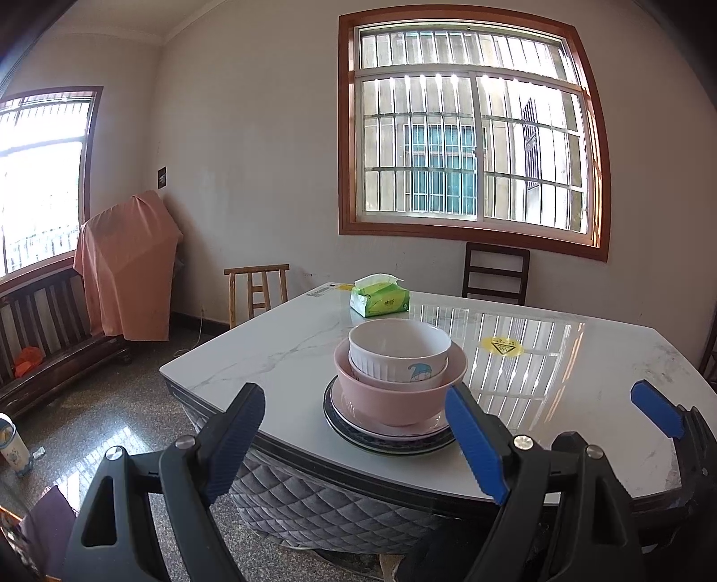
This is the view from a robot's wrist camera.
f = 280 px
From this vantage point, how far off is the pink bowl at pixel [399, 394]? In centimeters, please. Maybe 23.6 centimeters.
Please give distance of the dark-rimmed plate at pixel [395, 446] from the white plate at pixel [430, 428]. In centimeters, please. 4.4 centimeters
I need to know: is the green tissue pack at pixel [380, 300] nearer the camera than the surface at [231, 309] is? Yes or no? Yes.
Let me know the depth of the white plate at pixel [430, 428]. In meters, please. Roughly 0.269 meters.
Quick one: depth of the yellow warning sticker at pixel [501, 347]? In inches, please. Approximately 20.2 inches.
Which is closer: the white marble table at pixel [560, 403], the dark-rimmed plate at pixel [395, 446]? The dark-rimmed plate sits closer.
